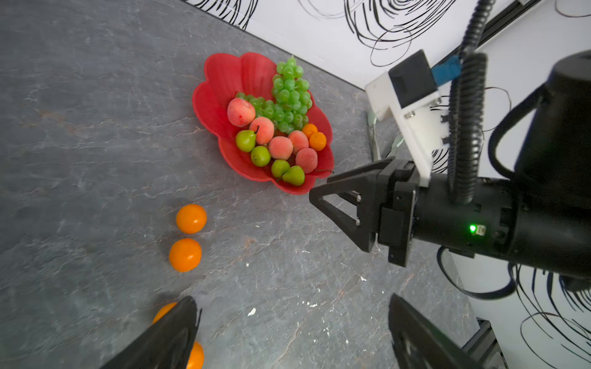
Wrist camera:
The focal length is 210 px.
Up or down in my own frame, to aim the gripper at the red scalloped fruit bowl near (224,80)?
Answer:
up
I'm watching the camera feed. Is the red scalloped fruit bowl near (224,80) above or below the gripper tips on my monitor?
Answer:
above
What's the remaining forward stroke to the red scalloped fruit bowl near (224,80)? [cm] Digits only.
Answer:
31.0
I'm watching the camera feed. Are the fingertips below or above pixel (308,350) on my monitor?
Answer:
above
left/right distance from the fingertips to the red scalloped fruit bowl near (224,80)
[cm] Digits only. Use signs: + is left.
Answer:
11.2
